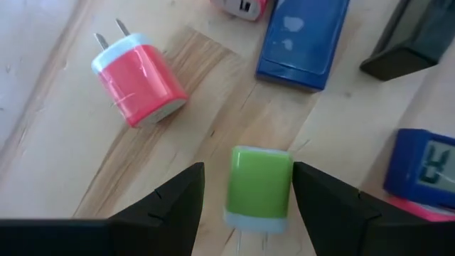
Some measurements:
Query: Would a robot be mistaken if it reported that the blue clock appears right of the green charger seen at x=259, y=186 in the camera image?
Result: no
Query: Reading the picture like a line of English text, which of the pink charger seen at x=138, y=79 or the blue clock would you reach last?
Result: the blue clock
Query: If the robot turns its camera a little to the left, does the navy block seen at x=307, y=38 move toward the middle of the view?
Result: no
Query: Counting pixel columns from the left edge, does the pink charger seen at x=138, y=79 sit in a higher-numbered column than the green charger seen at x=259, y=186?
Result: no
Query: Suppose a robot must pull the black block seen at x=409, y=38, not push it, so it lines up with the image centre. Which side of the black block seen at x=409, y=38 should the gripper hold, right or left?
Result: left
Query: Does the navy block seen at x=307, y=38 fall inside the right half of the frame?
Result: yes
